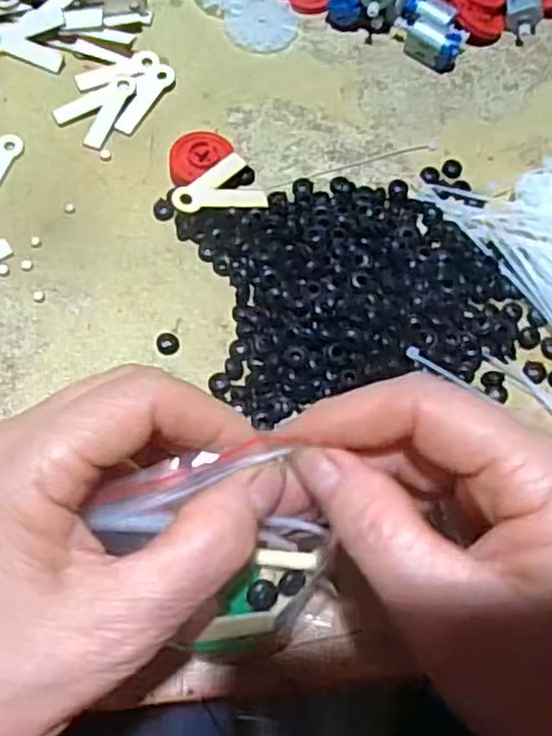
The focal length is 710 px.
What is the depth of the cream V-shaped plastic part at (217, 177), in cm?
33.4
